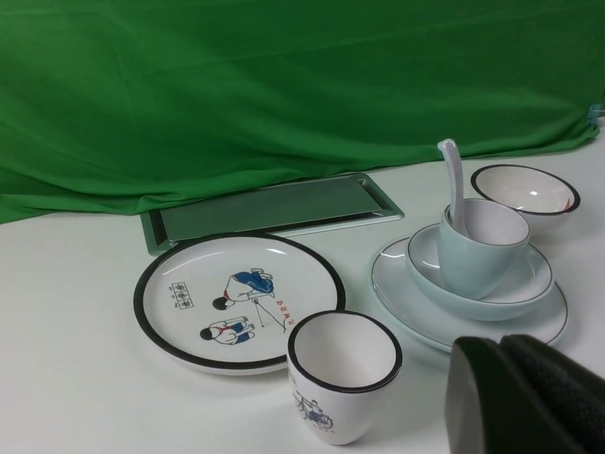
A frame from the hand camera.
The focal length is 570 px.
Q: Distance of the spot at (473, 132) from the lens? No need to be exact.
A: 81 centimetres.
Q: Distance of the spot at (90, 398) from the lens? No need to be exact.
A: 43 centimetres.
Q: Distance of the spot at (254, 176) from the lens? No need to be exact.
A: 70 centimetres.
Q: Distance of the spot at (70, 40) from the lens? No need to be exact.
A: 57 centimetres.
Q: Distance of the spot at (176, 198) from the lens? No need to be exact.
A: 66 centimetres.
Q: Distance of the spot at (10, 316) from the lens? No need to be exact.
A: 50 centimetres.
